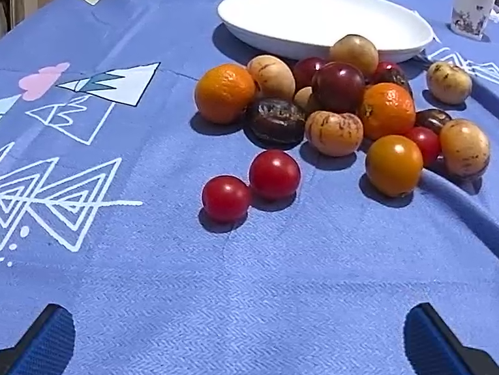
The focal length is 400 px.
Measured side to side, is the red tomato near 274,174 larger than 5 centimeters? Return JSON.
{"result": false}
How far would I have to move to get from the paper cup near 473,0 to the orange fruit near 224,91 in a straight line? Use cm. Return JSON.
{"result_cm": 43.4}
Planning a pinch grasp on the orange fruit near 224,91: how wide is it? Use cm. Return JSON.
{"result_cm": 4.1}
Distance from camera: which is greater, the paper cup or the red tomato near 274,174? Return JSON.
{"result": "paper cup"}
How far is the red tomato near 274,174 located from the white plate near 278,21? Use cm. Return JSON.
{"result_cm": 32.2}
